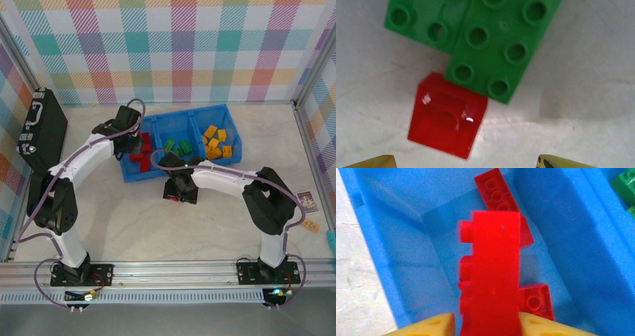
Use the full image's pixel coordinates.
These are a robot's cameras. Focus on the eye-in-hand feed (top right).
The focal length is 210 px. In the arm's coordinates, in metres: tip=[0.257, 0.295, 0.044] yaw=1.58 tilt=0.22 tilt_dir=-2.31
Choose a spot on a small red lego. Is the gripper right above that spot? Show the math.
Small red lego: at (448, 115)
Spot straight below the gripper: (468, 155)
Gap right in the picture ~ -0.009 m
Gap up in the picture ~ 0.020 m
Picture right, in the arm's axes = (cos(yaw), sin(yaw)) = (cos(1.58), sin(1.58)) = (-0.009, 1.000)
Picture up, in the arm's axes = (-sin(yaw), cos(yaw)) = (-1.000, -0.009)
Move = gap right * picture right + gap up * picture up = -0.009 * (-0.009, 1.000) + 0.020 * (-1.000, -0.009) = (-0.020, -0.009) m
Goal = tip + move = (0.257, 0.295) + (-0.020, -0.009) = (0.237, 0.286) m
Distance to move = sqrt((-0.020)**2 + (-0.009)**2) = 0.022 m
Lined up (within 0.02 m)? 0.022 >= 0.02, so no
